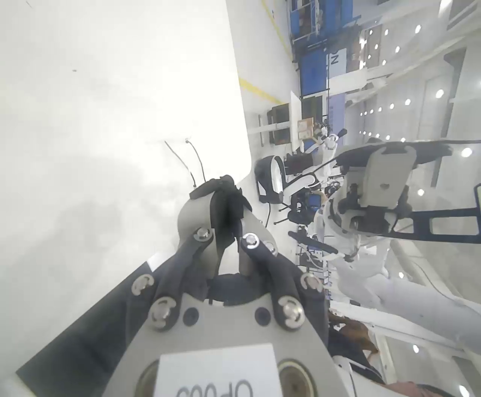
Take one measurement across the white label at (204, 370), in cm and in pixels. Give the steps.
True size ~ 3.4 cm
Edge pixels: (158, 370), (277, 370)
Size in pixels = 277 - 158 = 119 px
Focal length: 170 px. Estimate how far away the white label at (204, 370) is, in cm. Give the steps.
Depth = focal length * true size / size in pixels = 170 * 3.4 / 119 = 4.9 cm
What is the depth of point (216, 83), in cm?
39.4
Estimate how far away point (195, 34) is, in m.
0.329
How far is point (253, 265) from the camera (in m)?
0.085
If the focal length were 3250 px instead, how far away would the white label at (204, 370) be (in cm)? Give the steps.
Depth = focal length * true size / size in pixels = 3250 * 3.4 / 119 = 92.9 cm
